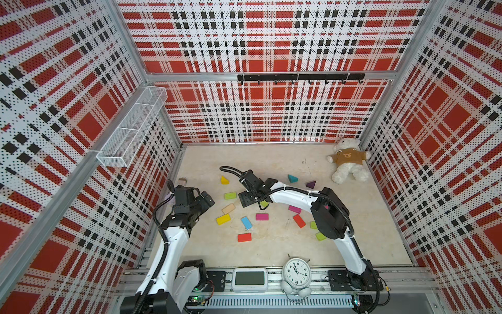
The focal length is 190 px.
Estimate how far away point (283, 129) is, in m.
1.223
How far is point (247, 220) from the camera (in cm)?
90.9
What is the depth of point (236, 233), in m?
0.875
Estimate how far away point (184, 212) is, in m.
0.630
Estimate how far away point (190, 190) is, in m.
0.659
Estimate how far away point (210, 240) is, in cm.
86.6
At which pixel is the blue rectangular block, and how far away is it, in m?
(247, 223), 0.903 m
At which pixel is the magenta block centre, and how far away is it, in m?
(258, 217), 0.919 m
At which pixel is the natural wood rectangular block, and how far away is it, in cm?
(228, 208), 94.7 cm
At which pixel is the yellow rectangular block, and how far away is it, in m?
(223, 219), 0.914 m
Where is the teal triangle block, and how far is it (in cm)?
(292, 179), 104.7 cm
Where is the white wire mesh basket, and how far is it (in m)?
(118, 152), 0.693 m
